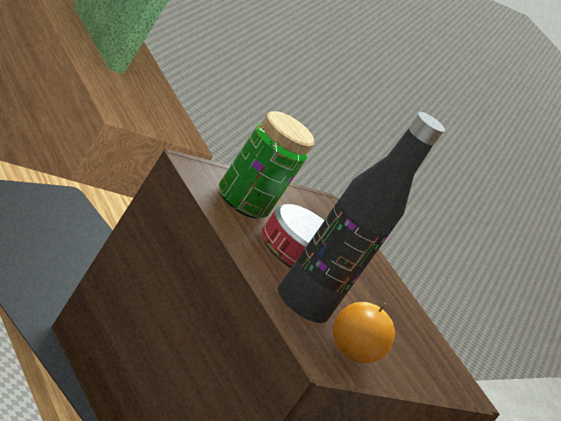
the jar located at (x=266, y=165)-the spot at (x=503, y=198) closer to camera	the jar located at (x=266, y=165)
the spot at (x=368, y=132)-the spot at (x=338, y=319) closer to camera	the spot at (x=338, y=319)
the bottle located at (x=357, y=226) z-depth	5 feet
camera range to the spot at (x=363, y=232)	5 feet
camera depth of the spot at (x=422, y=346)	6 feet
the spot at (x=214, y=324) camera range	5 feet
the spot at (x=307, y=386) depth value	5 feet
